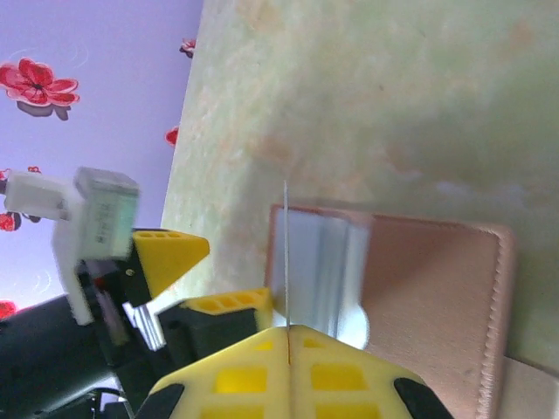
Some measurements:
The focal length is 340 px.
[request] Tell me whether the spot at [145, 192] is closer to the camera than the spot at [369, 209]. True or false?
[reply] false
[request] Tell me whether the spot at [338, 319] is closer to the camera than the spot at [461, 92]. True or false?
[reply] false
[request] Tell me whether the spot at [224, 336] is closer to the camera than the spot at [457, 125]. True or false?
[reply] false
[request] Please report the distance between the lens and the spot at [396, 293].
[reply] ~0.147 m
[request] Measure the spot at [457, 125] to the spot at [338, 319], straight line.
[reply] ~0.104 m
